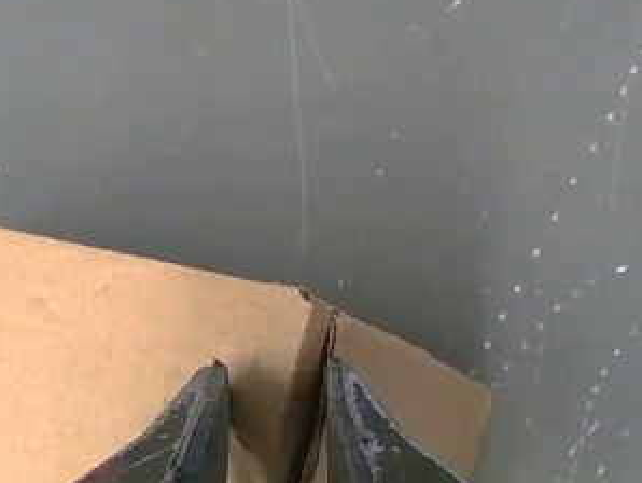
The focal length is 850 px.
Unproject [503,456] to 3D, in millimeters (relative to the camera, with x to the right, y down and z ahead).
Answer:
(67, 79, 308)

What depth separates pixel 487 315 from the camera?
322 millimetres

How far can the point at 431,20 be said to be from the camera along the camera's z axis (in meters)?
0.358

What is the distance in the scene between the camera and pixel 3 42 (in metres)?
0.440

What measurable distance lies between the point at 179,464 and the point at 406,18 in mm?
295

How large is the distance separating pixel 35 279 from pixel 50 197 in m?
0.248

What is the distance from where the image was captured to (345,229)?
350 mm

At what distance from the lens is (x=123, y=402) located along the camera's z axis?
0.156 m

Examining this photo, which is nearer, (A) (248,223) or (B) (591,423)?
(B) (591,423)

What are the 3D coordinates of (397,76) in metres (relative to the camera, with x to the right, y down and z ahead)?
(0.032, -0.069, 0.357)

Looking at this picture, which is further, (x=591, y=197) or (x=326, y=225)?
(x=326, y=225)

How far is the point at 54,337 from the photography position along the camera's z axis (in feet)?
0.544

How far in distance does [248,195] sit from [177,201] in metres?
0.035

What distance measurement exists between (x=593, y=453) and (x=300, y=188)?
157mm

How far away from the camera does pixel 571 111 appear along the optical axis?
0.329 metres

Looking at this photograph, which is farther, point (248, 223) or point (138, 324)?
point (248, 223)

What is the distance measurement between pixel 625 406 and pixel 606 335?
2.6cm

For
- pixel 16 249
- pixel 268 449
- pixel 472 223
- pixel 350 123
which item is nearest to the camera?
pixel 268 449

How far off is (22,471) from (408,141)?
228 millimetres

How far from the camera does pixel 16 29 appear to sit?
0.439m

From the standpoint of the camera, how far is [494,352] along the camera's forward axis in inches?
12.51

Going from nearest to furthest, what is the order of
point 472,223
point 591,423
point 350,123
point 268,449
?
point 268,449 → point 591,423 → point 472,223 → point 350,123

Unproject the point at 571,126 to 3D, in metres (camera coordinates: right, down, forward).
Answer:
(0.096, -0.044, 0.327)
